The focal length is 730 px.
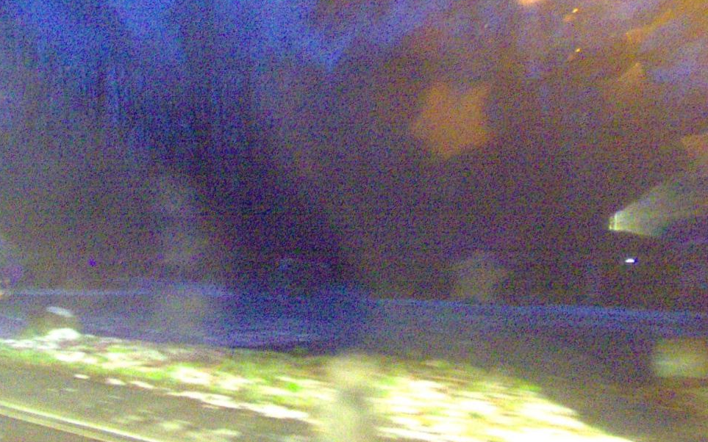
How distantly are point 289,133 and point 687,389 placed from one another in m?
43.8

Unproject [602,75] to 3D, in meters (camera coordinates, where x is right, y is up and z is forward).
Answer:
(3.84, 2.23, 12.51)

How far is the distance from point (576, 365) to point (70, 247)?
32.1 metres

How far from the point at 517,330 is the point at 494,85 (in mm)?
7373

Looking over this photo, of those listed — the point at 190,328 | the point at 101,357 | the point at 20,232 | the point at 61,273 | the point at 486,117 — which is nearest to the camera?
the point at 101,357

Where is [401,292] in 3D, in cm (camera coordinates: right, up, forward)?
(302, -479, 5142)

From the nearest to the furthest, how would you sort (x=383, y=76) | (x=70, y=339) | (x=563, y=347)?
1. (x=383, y=76)
2. (x=70, y=339)
3. (x=563, y=347)

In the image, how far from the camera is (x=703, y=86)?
49.1 ft

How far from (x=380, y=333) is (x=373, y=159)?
40139 mm

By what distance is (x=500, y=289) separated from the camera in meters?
34.3

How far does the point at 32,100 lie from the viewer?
2216 inches

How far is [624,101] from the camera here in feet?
47.0

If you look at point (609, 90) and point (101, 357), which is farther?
point (609, 90)

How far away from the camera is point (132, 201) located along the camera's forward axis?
6859cm

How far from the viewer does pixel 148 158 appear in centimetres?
6483

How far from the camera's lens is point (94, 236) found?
126 ft

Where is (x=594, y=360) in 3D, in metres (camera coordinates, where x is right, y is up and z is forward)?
(3.80, -2.21, 12.68)

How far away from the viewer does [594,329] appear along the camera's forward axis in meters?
20.1

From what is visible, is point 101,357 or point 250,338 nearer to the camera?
point 101,357

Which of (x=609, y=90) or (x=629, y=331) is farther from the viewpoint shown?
(x=629, y=331)

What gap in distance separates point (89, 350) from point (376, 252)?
3933cm

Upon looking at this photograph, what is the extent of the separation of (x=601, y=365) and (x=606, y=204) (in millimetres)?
39621

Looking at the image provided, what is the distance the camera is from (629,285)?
3764cm
